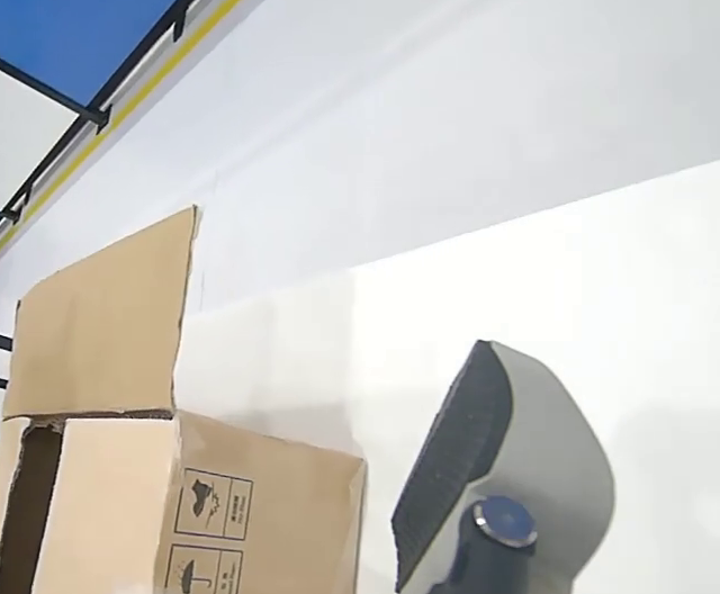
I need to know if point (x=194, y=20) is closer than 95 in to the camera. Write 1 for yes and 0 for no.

1

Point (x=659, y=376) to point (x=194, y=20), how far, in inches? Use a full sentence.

The Euclidean distance from point (x=659, y=376) to point (x=194, y=20) measures 75.7 in.

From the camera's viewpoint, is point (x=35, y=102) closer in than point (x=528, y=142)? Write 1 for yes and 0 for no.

0

